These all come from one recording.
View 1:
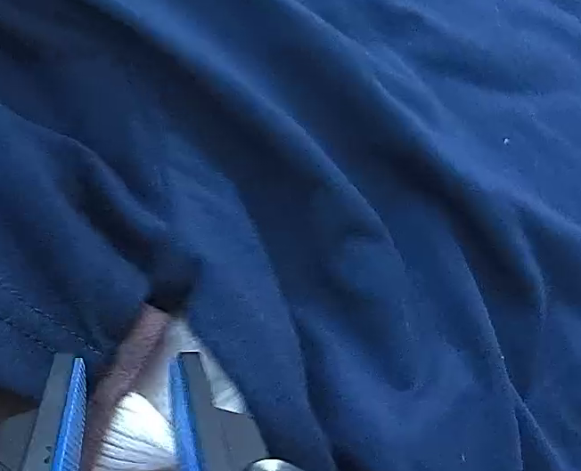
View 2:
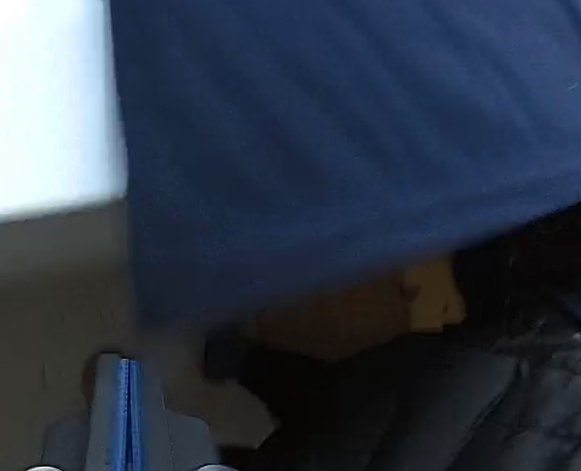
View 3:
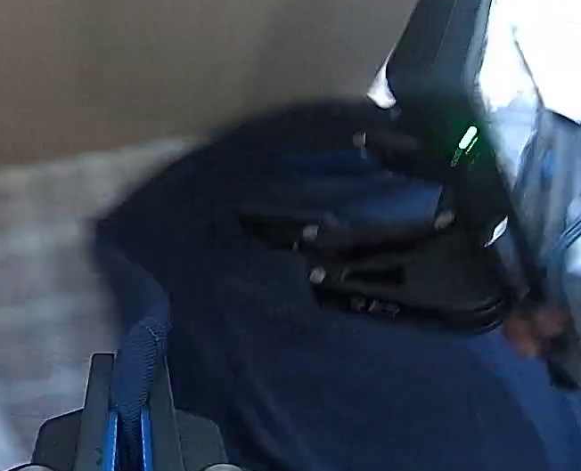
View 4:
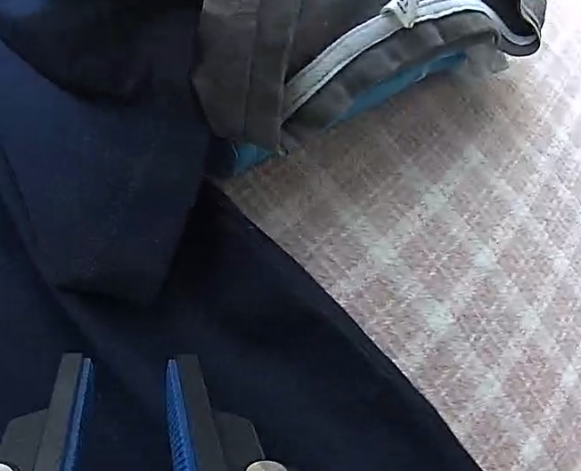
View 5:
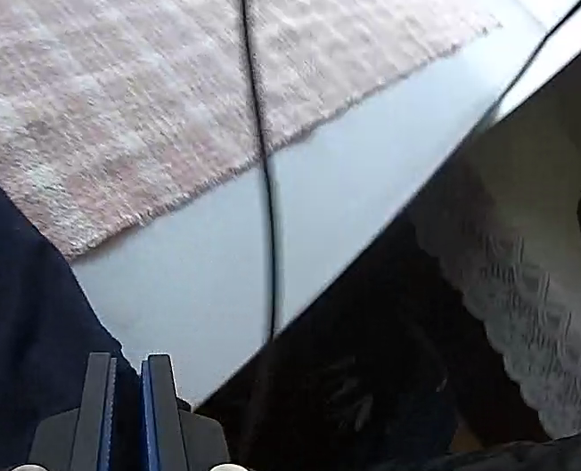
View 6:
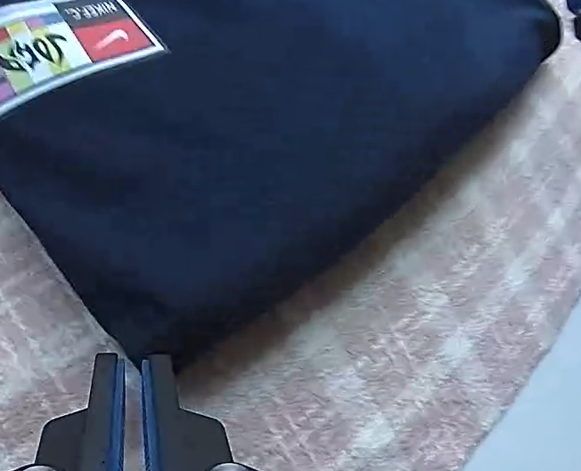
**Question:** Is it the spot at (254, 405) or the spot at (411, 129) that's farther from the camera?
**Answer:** the spot at (411, 129)

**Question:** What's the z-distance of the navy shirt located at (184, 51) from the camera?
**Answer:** around 0.173 m

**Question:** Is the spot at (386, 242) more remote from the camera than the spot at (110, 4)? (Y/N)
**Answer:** Y

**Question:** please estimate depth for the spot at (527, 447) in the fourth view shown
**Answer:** around 0.224 m

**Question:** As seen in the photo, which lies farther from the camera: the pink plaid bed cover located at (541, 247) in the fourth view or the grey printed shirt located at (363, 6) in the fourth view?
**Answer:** the pink plaid bed cover

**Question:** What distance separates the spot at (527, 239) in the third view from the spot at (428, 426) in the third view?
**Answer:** around 0.111 m

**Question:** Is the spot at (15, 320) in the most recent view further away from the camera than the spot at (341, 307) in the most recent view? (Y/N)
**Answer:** N

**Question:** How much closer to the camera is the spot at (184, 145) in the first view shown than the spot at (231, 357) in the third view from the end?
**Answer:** 0.029 m

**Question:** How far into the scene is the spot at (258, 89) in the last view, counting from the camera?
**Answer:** around 0.179 m

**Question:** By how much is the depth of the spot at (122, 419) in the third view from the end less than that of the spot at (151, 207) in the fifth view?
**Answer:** 0.055 m

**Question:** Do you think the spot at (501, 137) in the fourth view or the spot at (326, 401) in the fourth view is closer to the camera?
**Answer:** the spot at (326, 401) in the fourth view

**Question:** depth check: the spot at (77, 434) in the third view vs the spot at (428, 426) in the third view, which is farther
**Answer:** the spot at (428, 426) in the third view

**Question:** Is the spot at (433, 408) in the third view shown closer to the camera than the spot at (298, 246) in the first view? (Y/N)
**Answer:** N

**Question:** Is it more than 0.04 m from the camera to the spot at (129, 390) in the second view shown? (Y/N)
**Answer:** Y

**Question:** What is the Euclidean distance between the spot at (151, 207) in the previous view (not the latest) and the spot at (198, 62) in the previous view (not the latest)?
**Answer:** around 0.106 m

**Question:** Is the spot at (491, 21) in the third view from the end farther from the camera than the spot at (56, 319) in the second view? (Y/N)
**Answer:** N

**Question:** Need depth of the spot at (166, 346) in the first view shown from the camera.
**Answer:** around 0.131 m

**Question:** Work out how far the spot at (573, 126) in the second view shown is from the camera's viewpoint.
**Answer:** around 0.242 m

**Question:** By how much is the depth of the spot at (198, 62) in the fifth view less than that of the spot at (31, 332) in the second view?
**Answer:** 0.630 m

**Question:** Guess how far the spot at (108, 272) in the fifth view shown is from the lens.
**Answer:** around 0.191 m

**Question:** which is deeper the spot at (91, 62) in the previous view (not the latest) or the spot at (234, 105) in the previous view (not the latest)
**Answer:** the spot at (234, 105) in the previous view (not the latest)

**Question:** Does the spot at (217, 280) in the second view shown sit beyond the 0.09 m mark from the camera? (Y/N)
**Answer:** Y

